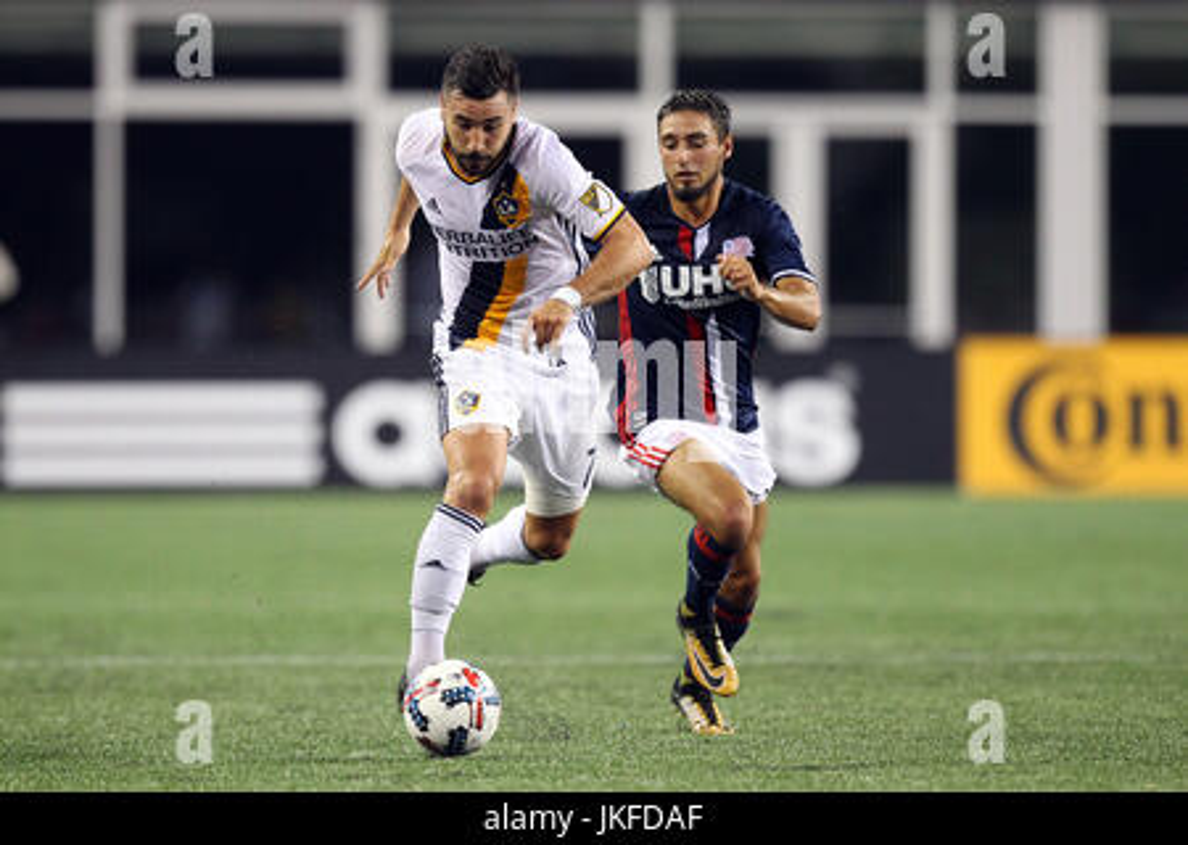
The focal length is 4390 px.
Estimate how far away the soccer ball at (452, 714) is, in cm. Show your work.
Edge pixels: (401, 707), (502, 707)
True size ≈ 28.5 cm
Size in pixels = 502 − 401 = 101 px
Distance from the camera = focal length × true size / size in pixels = 4390 × 28.5 / 101 = 1238.8 cm
